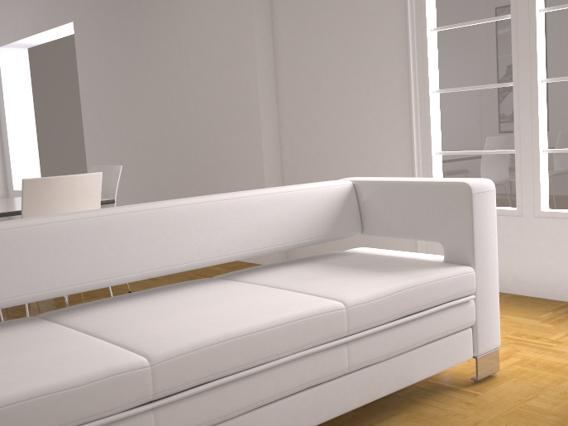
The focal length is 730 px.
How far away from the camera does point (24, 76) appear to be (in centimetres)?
1028

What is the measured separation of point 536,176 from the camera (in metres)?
4.33

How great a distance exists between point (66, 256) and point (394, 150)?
10.2 feet

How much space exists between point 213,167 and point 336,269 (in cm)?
370

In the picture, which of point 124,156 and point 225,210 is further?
point 124,156

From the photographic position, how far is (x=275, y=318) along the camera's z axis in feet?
7.51

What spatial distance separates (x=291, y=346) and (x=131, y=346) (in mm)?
505

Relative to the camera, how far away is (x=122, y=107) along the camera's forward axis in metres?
7.64

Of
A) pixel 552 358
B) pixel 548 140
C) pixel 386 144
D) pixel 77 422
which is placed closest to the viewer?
pixel 77 422

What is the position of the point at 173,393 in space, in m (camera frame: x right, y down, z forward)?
(-0.31, 0.50, 2.05)

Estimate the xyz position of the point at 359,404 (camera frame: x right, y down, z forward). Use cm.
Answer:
(26, 67, 255)

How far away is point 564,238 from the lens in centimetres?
423

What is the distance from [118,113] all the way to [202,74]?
1.60 meters

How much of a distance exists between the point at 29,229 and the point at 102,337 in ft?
1.57

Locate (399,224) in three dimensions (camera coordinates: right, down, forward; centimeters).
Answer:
(51, 5, 323)

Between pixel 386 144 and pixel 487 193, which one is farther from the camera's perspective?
pixel 386 144

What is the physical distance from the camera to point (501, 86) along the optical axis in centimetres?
448

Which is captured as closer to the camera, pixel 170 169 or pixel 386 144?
pixel 386 144

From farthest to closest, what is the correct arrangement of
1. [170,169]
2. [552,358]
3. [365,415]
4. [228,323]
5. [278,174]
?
[170,169], [278,174], [552,358], [365,415], [228,323]

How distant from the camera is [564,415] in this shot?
8.71 ft

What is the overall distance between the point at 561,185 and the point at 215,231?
2.36m

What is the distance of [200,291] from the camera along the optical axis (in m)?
2.73

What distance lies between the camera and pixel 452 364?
114 inches
